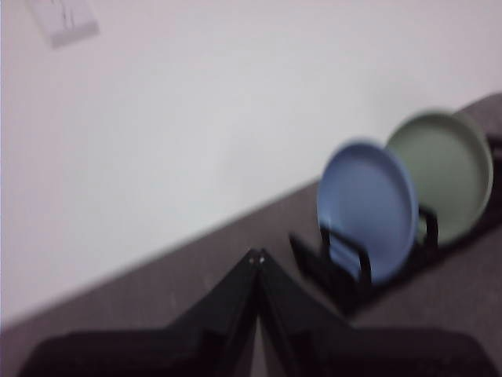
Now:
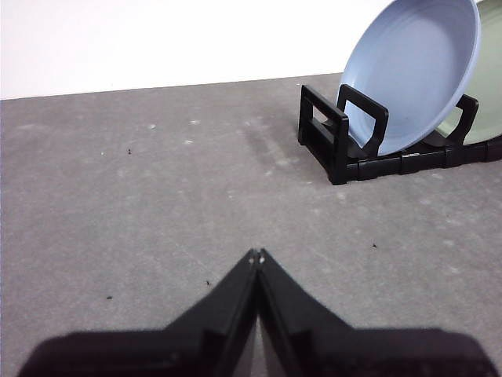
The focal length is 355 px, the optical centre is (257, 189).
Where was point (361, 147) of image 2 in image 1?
[357, 274]
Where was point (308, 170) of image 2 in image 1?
hidden
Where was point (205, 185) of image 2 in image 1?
hidden
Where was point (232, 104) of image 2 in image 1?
[236, 252]
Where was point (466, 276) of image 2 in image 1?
out of view
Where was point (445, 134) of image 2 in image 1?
[420, 238]
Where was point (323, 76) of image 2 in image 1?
[301, 190]
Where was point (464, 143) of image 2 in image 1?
[438, 242]
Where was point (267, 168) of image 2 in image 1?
hidden
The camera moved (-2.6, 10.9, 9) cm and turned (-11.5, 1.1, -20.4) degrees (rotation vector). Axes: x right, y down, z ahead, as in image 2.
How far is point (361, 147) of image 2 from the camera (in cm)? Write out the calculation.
Match in image 1: (357, 274)
Lens distortion: small
Corrected for the turn = (357, 274) rotated by (11.5, -1.1, 20.4) degrees = (324, 229)
Shift in y = 229 - 147 = 82 px
Pixels from centre = 229 - 189 = 40 px
Depth = (focal length · move down - pixels from centre · move ahead) / shift = (355 · 10.9 - 40 · 9) / 82 = (3869.5 - 360) / 82 = 3509.5 / 82 = 42.8 cm
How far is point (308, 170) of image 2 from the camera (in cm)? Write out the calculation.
Match in image 1: hidden, so can't triangulate
Depth by eye ≈ 42.1 cm
